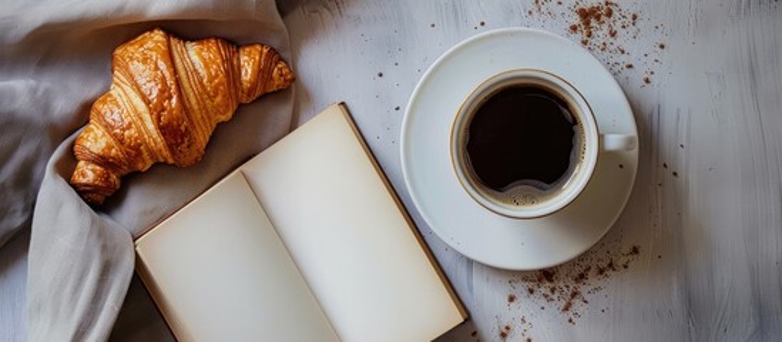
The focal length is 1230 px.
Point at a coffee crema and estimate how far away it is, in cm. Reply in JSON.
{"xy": [522, 138], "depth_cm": 77.9}
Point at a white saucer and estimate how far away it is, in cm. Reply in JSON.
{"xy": [460, 205], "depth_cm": 80.2}
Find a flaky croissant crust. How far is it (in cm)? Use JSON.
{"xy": [167, 106], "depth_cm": 81.1}
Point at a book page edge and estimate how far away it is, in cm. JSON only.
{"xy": [403, 213], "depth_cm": 83.5}
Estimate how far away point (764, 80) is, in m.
0.837
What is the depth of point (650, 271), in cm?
84.2
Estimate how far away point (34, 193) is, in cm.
85.3
